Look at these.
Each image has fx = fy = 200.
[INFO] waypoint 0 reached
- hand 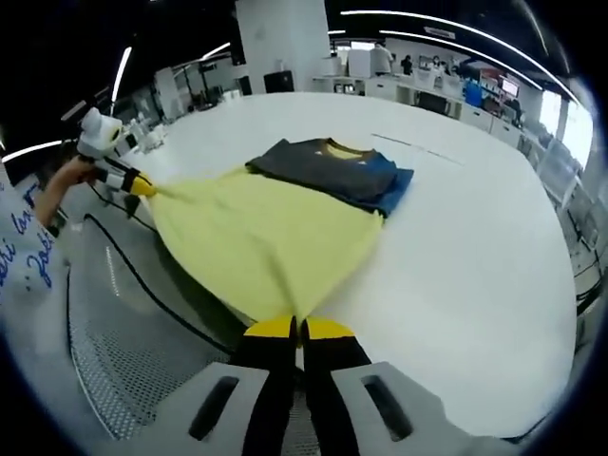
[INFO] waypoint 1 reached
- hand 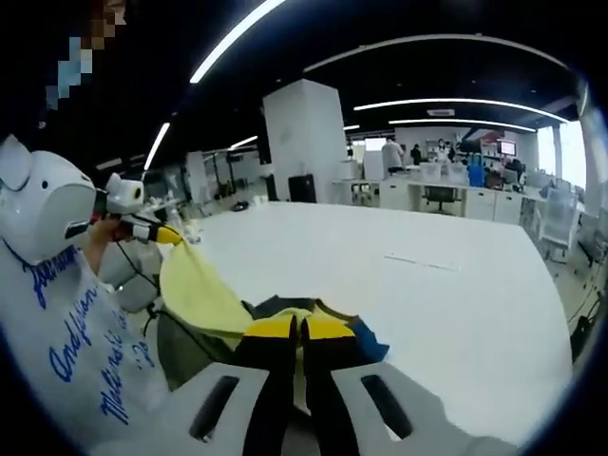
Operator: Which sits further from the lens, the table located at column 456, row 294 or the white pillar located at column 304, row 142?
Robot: Depth comparison of the white pillar located at column 304, row 142 and the table located at column 456, row 294: the farther is the white pillar.
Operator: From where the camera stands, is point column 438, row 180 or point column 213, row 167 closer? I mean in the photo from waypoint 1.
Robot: Comparing point column 438, row 180 with point column 213, row 167, the nearer to the camera is point column 438, row 180.
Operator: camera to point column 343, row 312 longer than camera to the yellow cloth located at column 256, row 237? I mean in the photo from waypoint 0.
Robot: no
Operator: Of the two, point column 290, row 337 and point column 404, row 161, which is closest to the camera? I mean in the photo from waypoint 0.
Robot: Of point column 290, row 337 and point column 404, row 161, nearest the camera position is point column 290, row 337.
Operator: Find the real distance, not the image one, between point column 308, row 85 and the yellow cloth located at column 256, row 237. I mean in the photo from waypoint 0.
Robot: The Euclidean distance from point column 308, row 85 to the yellow cloth located at column 256, row 237 measures 3043 millimetres.
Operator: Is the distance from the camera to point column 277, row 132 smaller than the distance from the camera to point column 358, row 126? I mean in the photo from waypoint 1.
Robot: yes
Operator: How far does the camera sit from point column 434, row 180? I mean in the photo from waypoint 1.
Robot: Point column 434, row 180 is at a depth of 1999 millimetres.
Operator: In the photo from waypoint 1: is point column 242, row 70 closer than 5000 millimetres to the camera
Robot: yes
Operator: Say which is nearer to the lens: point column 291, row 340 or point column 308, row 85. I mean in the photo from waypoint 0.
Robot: Comparing point column 291, row 340 and point column 308, row 85, the smaller distance from the camera belongs to point column 291, row 340.
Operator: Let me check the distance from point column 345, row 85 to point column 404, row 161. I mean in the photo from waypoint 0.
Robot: As the crow flies, point column 345, row 85 to point column 404, row 161 is 3919 millimetres.
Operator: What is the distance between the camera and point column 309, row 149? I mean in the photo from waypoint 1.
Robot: Point column 309, row 149 sits 2991 millimetres from the camera.
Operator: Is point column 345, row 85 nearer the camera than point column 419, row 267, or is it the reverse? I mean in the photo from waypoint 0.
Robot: In the comparison between point column 345, row 85 and point column 419, row 267, the closer to the camera is point column 419, row 267.
